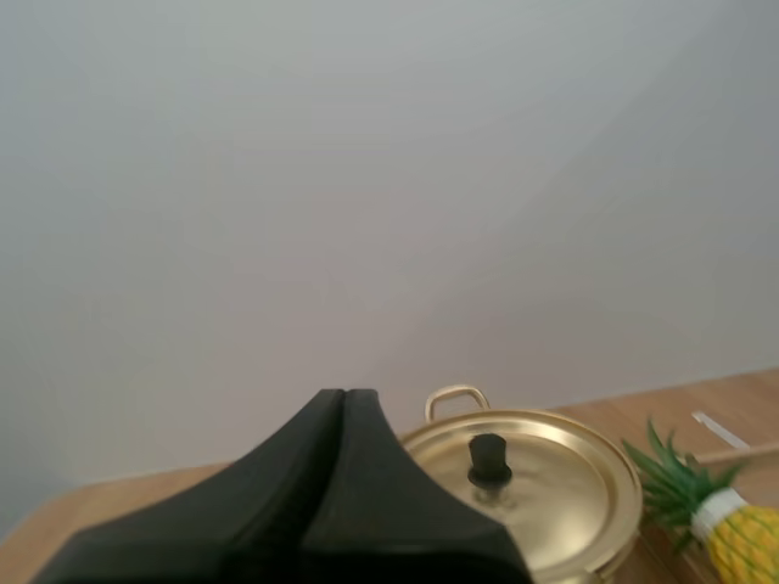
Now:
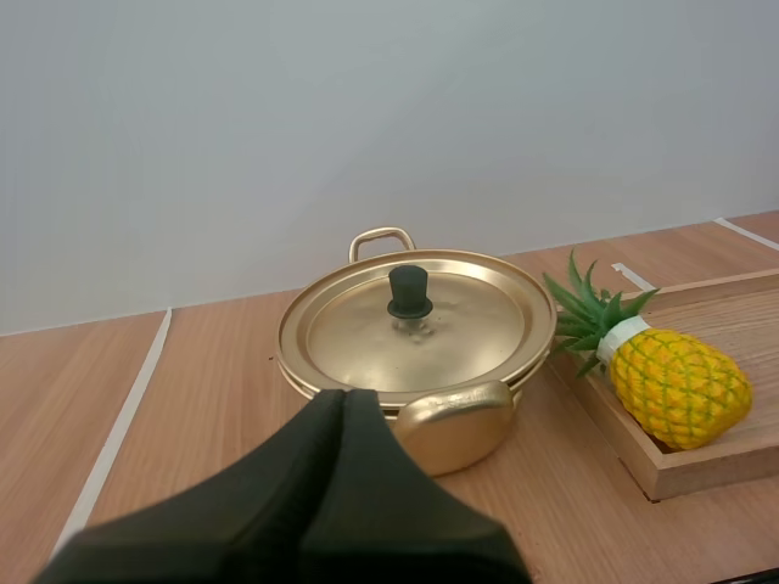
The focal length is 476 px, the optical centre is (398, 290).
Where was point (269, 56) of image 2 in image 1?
[354, 235]
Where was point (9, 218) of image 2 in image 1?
[127, 374]
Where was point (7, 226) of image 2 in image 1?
[125, 382]
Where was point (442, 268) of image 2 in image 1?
[520, 429]
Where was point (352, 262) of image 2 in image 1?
[429, 421]
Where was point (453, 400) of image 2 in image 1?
out of view
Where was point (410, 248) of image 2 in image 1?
[485, 408]
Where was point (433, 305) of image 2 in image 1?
[513, 474]
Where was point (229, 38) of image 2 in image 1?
[322, 223]
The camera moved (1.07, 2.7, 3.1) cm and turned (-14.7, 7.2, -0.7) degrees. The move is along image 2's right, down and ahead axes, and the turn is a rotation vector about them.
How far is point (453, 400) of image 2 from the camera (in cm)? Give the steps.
Same point in image 1: out of view, so can't triangulate
Estimated depth ≈ 19.6 cm
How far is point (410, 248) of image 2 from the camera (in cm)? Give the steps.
Same point in image 1: (485, 408)
Lens distortion: small
Without the rotation = (485, 408) rotated by (14.7, -7.2, 0.7) degrees = (422, 283)
Parallax in y = 283 - 248 = 35 px
Pixels from centre = 283 - 290 = -7 px
Depth = (focal length * move down - pixels from centre * move ahead) / parallax = (476 * 2.7 - (-7) * 3.1) / 35 = (1285.2 - (-21.7)) / 35 = 1306.9 / 35 = 37.3 cm
